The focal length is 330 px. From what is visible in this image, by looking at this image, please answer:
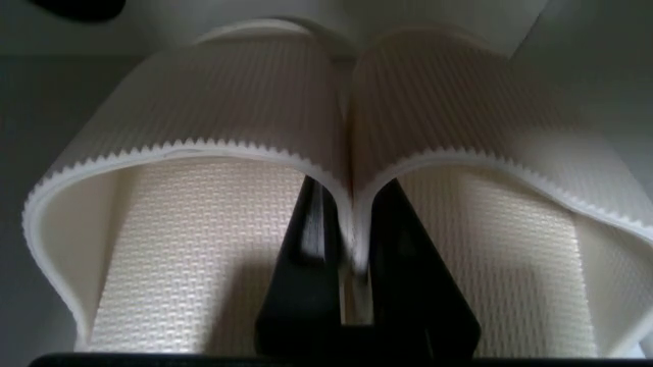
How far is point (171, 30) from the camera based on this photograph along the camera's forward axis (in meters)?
0.179
